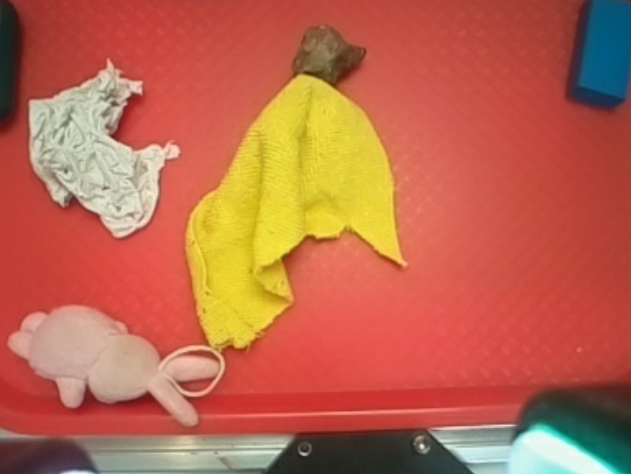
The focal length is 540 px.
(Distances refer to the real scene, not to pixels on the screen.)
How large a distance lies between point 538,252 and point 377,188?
9.7cm

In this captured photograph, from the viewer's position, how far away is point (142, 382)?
0.873ft

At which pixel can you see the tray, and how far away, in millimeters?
[510,354], 290 millimeters

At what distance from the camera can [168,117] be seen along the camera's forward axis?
309mm

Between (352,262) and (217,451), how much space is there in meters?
0.126

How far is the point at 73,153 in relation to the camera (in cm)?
29.7

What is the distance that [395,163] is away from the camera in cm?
30.6

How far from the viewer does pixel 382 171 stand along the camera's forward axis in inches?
11.73

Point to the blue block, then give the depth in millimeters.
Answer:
(605, 48), 306 millimeters

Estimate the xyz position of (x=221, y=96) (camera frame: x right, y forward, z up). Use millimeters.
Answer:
(-53, 311, 79)

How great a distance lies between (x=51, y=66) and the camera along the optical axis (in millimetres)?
313

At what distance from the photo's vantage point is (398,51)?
316mm

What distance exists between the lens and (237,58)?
31.5cm

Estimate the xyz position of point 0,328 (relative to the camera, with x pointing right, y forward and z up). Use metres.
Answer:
(-0.173, 0.289, -0.049)

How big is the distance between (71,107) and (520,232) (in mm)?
258

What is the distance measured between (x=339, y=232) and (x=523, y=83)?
0.138 m
